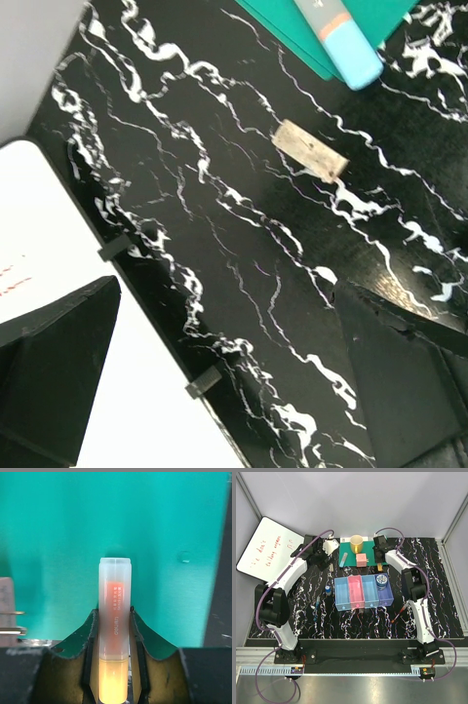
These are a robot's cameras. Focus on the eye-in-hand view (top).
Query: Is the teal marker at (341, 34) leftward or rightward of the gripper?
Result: right
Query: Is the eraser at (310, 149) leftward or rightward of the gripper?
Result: right
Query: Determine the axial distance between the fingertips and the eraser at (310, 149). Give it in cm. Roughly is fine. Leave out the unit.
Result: 14
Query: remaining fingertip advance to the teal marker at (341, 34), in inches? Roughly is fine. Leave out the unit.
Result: 7
